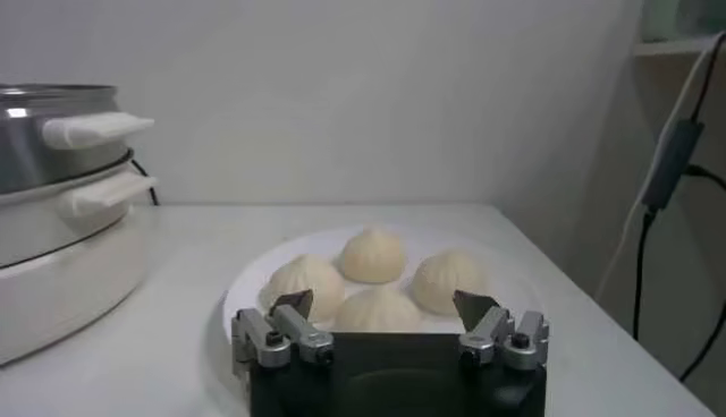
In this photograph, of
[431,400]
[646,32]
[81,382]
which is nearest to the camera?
[431,400]

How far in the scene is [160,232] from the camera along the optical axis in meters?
0.576

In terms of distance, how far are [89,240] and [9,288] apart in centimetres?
7.3

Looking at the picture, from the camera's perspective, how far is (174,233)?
0.574m

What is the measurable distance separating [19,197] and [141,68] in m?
0.389

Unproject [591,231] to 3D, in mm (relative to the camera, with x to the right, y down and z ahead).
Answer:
(434, 42, 713)

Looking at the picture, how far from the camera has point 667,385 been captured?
32.0 cm

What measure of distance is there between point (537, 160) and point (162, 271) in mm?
614

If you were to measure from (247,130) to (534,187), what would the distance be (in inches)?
20.32

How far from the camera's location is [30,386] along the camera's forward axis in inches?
11.90

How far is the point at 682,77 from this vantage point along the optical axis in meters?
0.598

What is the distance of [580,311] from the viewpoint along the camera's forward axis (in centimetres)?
41.5

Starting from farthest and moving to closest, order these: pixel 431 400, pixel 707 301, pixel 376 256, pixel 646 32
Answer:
pixel 707 301
pixel 646 32
pixel 376 256
pixel 431 400

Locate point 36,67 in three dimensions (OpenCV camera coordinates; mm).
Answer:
(-530, -229, 592)

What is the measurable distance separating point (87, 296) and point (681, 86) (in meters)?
0.881

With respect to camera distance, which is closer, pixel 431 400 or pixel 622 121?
pixel 431 400

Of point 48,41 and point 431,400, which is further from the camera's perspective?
point 48,41

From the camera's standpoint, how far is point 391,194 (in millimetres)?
672

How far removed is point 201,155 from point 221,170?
41 mm

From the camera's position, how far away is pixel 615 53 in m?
0.587

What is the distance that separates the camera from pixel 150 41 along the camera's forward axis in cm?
57.5

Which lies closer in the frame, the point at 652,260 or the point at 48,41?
the point at 48,41

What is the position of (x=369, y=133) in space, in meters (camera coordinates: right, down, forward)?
(0.003, -0.130, 0.627)
